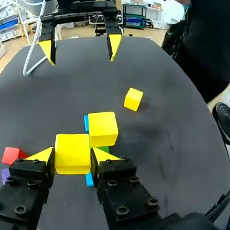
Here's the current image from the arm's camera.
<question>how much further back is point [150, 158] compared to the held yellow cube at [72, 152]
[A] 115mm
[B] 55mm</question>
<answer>A</answer>
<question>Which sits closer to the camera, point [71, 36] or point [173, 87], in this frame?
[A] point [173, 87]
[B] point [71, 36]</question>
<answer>A</answer>
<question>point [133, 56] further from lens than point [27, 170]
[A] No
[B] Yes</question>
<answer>B</answer>
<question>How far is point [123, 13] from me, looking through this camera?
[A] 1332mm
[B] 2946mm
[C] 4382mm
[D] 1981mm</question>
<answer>B</answer>
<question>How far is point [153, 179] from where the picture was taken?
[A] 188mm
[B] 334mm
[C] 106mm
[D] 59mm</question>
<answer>A</answer>
